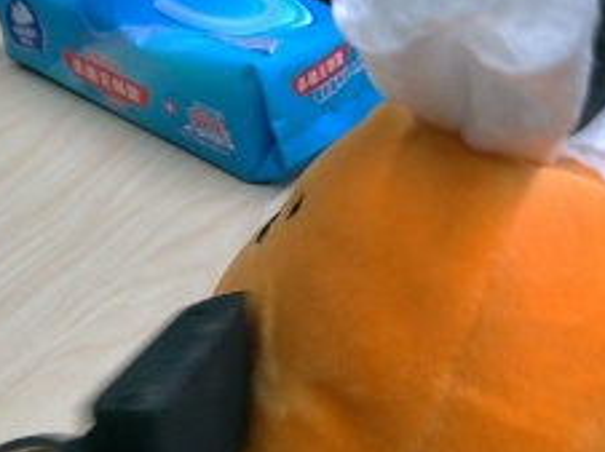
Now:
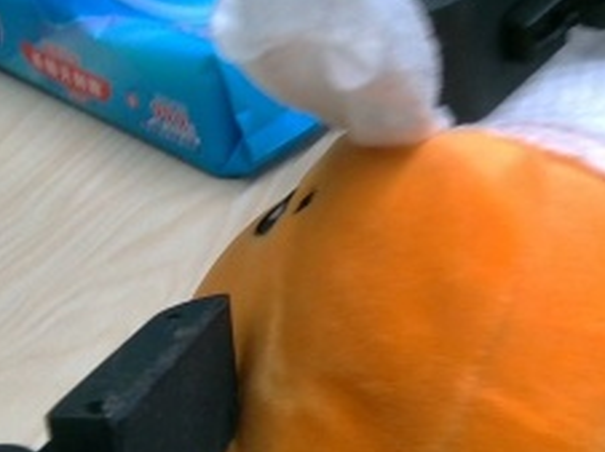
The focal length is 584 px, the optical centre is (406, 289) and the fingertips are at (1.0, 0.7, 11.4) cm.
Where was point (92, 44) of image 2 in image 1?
[133, 52]
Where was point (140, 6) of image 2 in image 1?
[181, 17]
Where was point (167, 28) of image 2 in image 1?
[207, 37]
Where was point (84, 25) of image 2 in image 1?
[126, 34]
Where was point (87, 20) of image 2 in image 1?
[129, 29]
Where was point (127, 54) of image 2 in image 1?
[166, 62]
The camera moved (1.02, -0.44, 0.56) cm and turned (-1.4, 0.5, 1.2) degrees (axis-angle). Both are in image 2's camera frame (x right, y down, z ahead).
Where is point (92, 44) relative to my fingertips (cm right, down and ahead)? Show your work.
In image 1: (133, 52)
Lens distortion: small
Without the rotation = (133, 52) rotated by (1.4, -0.5, -1.2) degrees = (119, 40)
Parallax in x = 119 - 92 = 27 px
Pixels from centre = 119 - 406 = -287 px
Depth = (focal length * move right - pixels from centre * move ahead) / parallax = (584 * 1.02 - (-287) * 0.56) / 27 = (595.68 - (-160.72)) / 27 = 756.4 / 27 = 28.0 cm
Right of the camera ≈ -15.3 cm
Down from the camera ≈ -11.9 cm
Offset = (right, down, depth) - fingertips = (-15.3, -11.9, 28.0) - (1.0, 0.7, 11.4) = (-16.3, -12.6, 16.6) cm
Would closing now pinch that exact spot? no
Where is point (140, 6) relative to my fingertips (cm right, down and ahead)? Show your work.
In image 1: (181, 17)
Lens distortion: small
Without the rotation = (181, 17) rotated by (1.4, -0.5, -1.2) degrees = (167, 3)
Parallax in x = 167 - 140 = 27 px
Pixels from centre = 167 - 406 = -239 px
Depth = (focal length * move right - pixels from centre * move ahead) / parallax = (584 * 1.02 - (-239) * 0.56) / 27 = (595.68 - (-133.84)) / 27 = 729.52 / 27 = 27.0 cm
Right of the camera ≈ -12.5 cm
Down from the camera ≈ -13.3 cm
Offset = (right, down, depth) - fingertips = (-12.5, -13.3, 27.0) - (1.0, 0.7, 11.4) = (-13.5, -14.0, 15.6) cm
Would closing now pinch that exact spot? no
